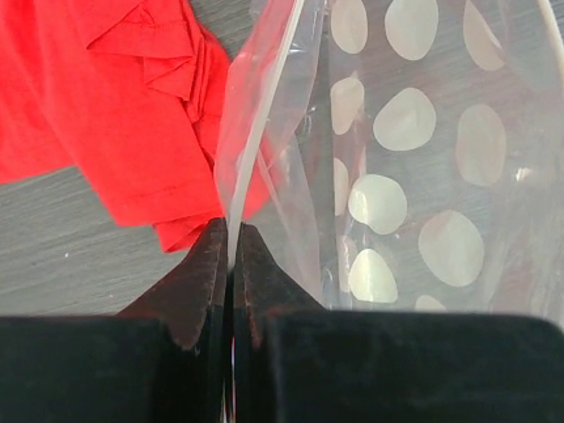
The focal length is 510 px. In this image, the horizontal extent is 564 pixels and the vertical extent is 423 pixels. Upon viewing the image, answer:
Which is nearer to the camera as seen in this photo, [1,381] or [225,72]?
[1,381]

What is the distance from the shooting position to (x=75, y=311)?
386 mm

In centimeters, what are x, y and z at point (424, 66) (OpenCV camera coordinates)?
(8.6, -8.8, 31.3)

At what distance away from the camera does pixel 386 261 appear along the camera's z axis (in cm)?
33.6

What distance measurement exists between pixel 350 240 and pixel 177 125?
13.3 cm

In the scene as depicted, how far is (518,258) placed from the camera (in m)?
0.327

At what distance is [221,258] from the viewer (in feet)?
0.374

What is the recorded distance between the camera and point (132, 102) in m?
0.325

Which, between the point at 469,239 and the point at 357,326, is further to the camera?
the point at 469,239

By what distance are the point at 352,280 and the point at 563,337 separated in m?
0.302

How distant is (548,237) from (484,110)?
0.085 meters

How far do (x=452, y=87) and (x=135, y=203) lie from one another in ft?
0.711

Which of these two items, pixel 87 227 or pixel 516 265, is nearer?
pixel 516 265

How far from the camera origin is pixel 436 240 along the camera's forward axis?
0.332m

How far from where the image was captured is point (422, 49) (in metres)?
0.311

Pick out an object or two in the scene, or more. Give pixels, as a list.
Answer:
- whitish zipper strip [263, 106]

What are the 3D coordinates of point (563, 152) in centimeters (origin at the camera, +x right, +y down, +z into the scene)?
(16.4, -3.5, 31.1)

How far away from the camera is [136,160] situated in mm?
336
